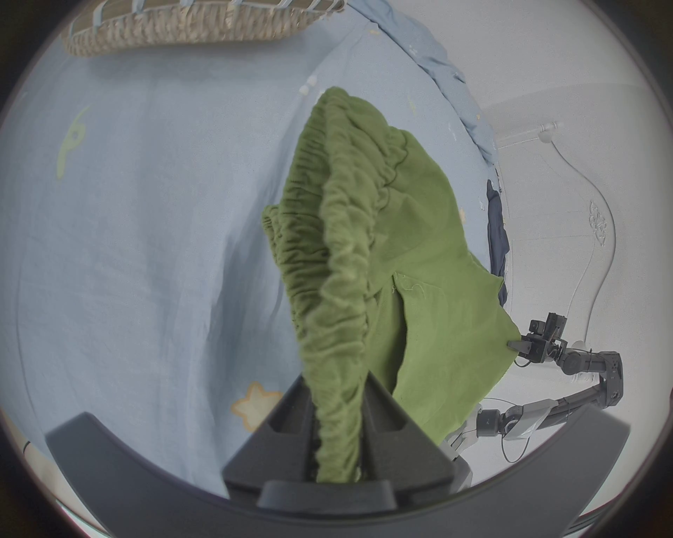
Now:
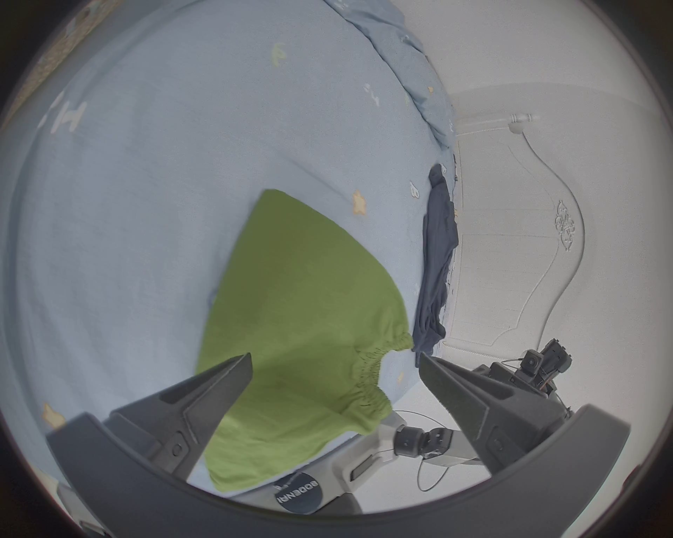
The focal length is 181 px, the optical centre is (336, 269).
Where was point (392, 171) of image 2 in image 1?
[470, 190]
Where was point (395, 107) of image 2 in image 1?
[461, 138]
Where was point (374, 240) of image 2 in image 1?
[471, 241]
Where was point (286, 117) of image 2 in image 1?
[431, 155]
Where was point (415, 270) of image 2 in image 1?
[488, 269]
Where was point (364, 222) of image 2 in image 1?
[466, 228]
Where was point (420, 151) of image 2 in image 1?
[479, 171]
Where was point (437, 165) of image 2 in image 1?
[489, 181]
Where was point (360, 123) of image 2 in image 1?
[453, 156]
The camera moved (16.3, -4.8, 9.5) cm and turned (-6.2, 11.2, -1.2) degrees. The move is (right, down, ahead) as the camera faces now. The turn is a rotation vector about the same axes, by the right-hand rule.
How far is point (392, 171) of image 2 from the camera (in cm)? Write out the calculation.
Match in image 1: (470, 190)
Lens distortion: too large to triangulate
Depth by eye: about 31.4 cm
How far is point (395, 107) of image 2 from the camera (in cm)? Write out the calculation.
Match in image 1: (461, 138)
Lens distortion: too large to triangulate
Depth by eye: about 32.5 cm
